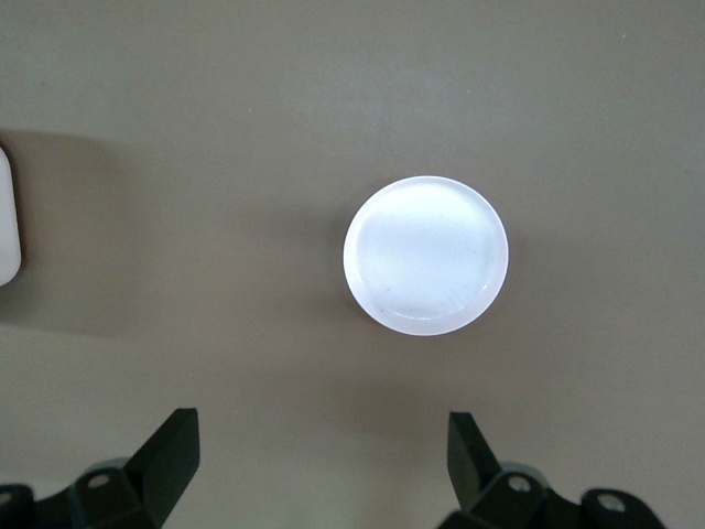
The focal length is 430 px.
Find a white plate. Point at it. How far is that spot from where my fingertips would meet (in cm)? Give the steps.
Where the fingertips would meet: pixel (327, 421), depth ≈ 16.4 cm
White plate: pixel (426, 248), depth ≈ 49.2 cm
Forward = object depth − fingertip depth = 49.2 − 16.4 = 32.8 cm
Right of the fingertips ≈ 9.3 cm
Down from the fingertips ≈ -8.0 cm
Total distance = √(forward² + right² + down²) = √(32.8² + 9.3² + (-8.0)²) = 35.0 cm
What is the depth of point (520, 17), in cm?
43.4
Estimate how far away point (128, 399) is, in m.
0.584
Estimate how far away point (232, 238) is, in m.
0.517
